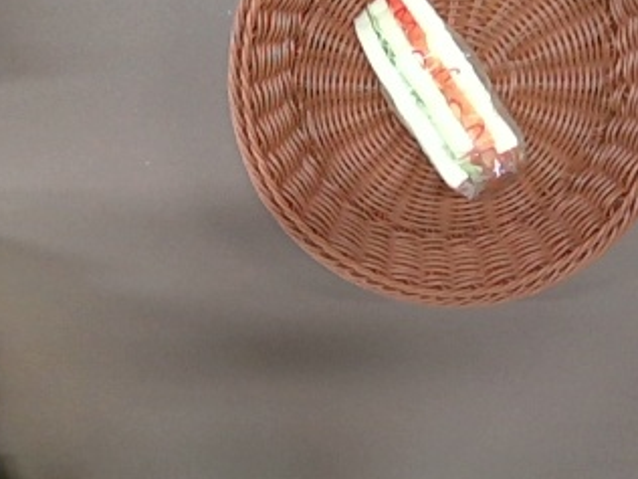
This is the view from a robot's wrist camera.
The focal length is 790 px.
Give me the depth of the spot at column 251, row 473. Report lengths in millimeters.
about 663 mm
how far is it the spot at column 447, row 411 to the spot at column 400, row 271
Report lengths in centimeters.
about 14.5 cm
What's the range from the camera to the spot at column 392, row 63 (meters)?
about 0.489 m
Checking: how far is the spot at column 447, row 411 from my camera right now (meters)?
about 0.623 m
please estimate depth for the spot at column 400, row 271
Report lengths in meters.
about 0.550 m
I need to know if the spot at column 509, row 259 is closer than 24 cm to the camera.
no
